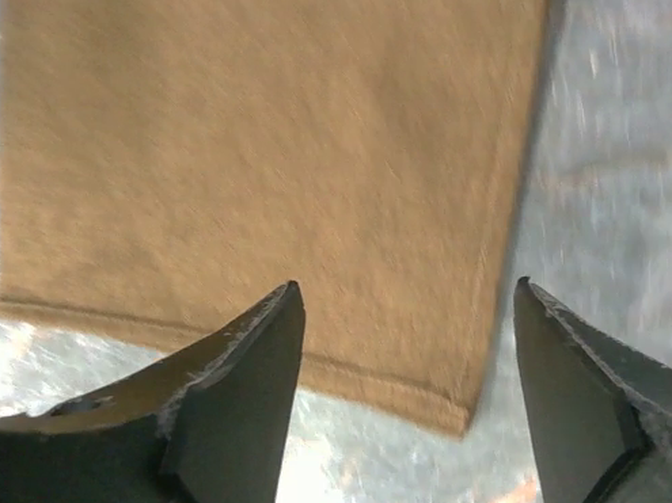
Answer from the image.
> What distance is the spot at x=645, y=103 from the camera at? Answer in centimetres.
19.4
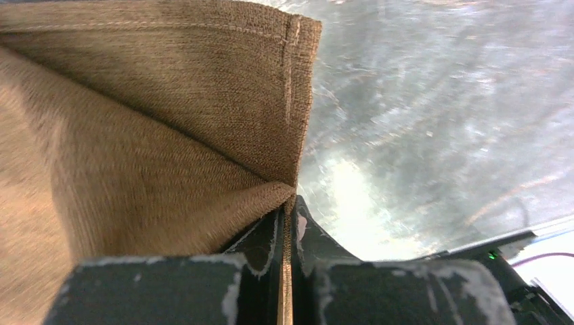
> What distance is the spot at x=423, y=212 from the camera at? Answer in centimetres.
31.6
